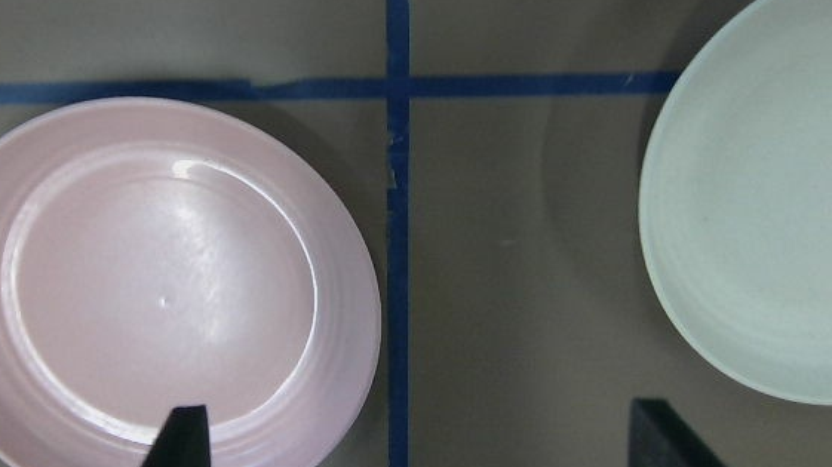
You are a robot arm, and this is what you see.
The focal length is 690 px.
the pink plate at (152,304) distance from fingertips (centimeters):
18.1
